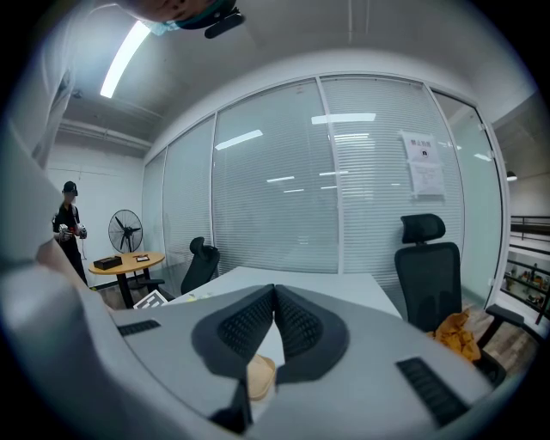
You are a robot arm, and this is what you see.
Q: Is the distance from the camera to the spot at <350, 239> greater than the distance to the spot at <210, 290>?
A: Yes.
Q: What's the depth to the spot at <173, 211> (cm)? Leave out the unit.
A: 138.4
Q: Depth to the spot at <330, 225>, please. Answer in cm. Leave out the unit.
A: 80.9
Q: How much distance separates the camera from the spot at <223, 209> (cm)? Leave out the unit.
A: 109.3
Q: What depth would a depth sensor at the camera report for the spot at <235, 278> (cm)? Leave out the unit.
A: 82.0
